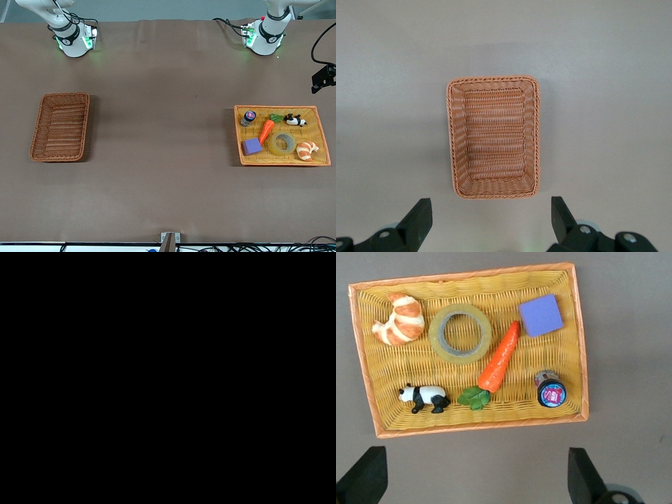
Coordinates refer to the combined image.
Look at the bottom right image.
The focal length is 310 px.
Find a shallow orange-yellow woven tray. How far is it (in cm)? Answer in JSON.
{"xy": [366, 353], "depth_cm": 55.9}
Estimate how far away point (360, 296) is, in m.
0.55
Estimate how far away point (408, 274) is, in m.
0.59
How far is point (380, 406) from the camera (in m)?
0.58
